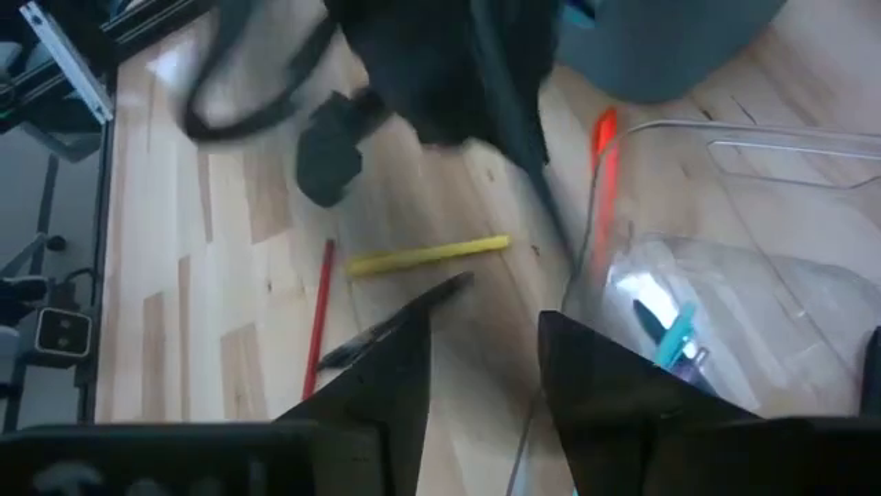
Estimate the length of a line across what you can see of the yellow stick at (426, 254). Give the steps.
Real size ≈ 13.4 cm
Endpoints: (348, 268), (509, 241)
Size in pixels = sqrt((509 - 348)^2 + (268 - 241)^2) = 163 px
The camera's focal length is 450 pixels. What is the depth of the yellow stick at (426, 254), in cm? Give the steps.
Distance from the camera = focal length * real size / size in pixels = 450 * 13.4 / 163 = 37.0 cm
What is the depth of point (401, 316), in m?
0.339
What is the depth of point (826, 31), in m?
0.317
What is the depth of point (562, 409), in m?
0.089
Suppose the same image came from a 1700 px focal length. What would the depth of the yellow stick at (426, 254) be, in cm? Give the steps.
Distance from the camera = focal length * real size / size in pixels = 1700 * 13.4 / 163 = 139.8 cm
